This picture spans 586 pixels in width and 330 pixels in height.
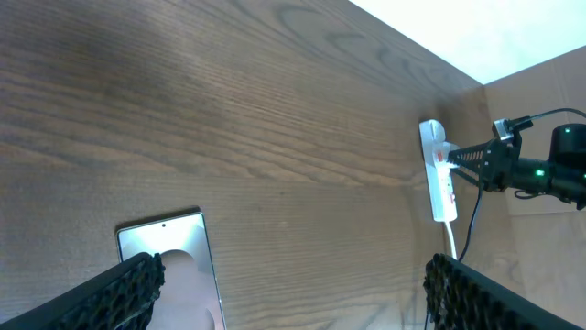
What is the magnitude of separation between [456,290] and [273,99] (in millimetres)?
342

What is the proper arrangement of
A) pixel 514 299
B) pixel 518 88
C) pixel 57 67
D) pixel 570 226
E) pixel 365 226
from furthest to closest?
1. pixel 518 88
2. pixel 570 226
3. pixel 365 226
4. pixel 57 67
5. pixel 514 299

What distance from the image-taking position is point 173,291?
26.6 centimetres

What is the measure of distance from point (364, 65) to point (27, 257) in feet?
1.730

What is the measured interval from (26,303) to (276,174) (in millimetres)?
251

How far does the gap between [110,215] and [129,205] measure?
1.7 centimetres

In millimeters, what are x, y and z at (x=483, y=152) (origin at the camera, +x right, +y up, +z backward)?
(321, 22, -503)

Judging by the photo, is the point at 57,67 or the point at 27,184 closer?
the point at 27,184

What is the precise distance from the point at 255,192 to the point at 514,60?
856 mm

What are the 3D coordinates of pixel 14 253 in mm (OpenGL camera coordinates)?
(-204, -64, -214)

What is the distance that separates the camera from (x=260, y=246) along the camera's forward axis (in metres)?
0.339

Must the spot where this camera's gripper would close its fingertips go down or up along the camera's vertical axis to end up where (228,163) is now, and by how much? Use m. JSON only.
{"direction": "up", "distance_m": 0.036}

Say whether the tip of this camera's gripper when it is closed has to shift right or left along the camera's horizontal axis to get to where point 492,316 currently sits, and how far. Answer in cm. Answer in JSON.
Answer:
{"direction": "right", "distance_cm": 4.8}

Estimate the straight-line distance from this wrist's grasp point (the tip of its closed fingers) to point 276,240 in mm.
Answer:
265

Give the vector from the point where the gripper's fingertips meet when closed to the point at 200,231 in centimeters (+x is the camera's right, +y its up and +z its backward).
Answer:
(-9.3, -3.1, -19.6)

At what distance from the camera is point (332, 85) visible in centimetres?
47.8

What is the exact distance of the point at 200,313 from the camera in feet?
0.909

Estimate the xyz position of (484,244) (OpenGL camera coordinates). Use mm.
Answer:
(457, -190, -712)

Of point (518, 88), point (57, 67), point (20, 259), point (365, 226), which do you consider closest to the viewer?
point (20, 259)

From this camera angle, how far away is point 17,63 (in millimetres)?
236

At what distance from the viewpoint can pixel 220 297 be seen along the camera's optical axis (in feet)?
0.980

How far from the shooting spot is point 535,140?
2.644 feet

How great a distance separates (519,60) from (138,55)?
37.46 inches

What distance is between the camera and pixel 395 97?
1.932ft

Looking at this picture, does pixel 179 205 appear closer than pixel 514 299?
No

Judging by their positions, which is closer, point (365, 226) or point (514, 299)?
point (514, 299)

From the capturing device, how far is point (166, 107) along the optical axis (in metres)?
0.304
